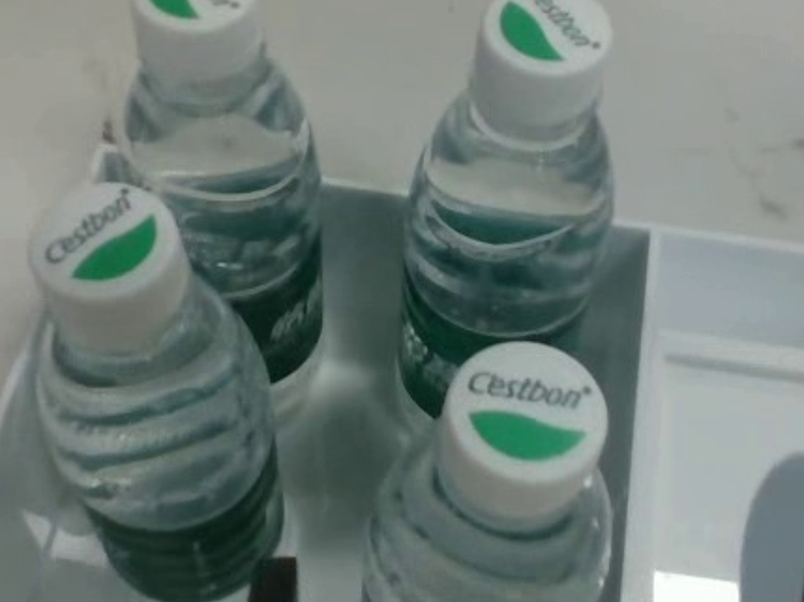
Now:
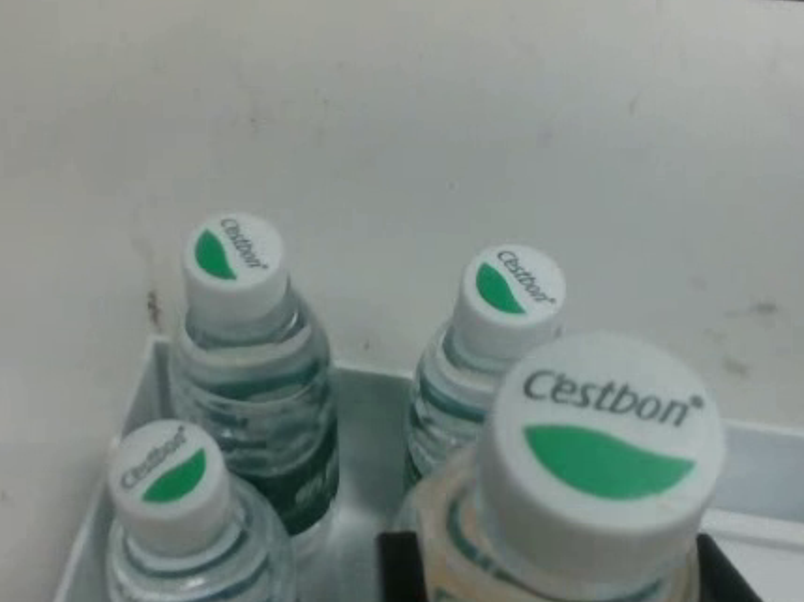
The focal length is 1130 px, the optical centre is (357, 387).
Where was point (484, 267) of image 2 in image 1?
[510, 6]
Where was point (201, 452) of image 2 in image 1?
[150, 221]
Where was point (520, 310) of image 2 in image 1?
[556, 56]
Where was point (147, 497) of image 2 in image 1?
[78, 274]
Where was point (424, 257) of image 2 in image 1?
[420, 87]
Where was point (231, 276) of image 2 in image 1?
[191, 15]
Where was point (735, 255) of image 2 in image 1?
[773, 87]
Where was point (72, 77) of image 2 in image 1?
out of view
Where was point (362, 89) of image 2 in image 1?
out of view
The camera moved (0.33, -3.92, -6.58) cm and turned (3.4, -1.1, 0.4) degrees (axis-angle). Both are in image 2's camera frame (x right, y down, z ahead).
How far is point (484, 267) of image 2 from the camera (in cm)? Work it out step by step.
Same point in image 1: (510, 6)
Lens distortion: small
With the camera's turn undone = (510, 6) rotated by (-3.4, 1.1, -0.4) degrees = (527, 77)
Parallax in y = 77 - 267 = -190 px
Pixels from centre = 77 - 387 = -310 px
Depth = (focal length * move down - pixels from centre * move ahead) / parallax = (1130 * (-3.92) - (-310) * (-6.58)) / (-190) = (-4429.6 - 2039.8) / (-190) = -6469.4 / (-190) = 34.0 cm
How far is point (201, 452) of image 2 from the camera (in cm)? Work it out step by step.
Same point in image 1: (150, 221)
Lens distortion: small
With the camera's turn undone = (150, 221) rotated by (-3.4, 1.1, -0.4) degrees = (173, 291)
Parallax in y = 291 - 452 = -161 px
Pixels from centre = 291 - 387 = -96 px
Depth = (focal length * move down - pixels from centre * move ahead) / parallax = (1130 * (-3.92) - (-96) * (-6.58)) / (-161) = (-4429.6 - 631.68) / (-161) = -5061.28 / (-161) = 31.4 cm
